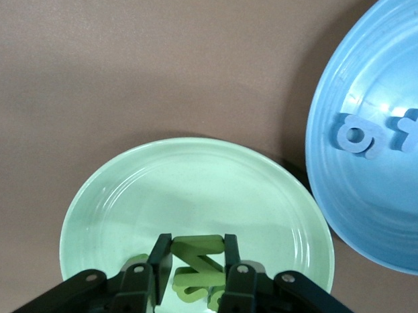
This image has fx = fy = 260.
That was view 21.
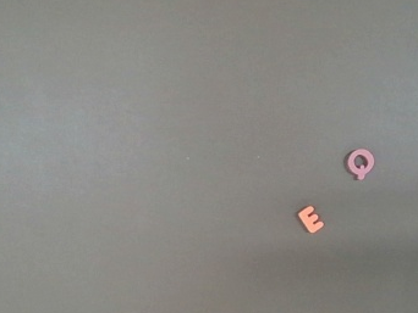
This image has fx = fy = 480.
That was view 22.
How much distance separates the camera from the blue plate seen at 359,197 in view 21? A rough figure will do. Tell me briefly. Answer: Maybe 187 millimeters.
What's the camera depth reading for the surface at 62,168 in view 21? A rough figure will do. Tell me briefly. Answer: Close to 204 millimeters.
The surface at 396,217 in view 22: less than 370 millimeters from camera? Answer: no
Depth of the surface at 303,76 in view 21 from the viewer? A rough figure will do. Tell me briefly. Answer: It's roughly 177 millimeters from the lens.
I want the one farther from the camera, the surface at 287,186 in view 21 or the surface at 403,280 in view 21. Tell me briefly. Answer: The surface at 403,280 in view 21 is the more distant one.
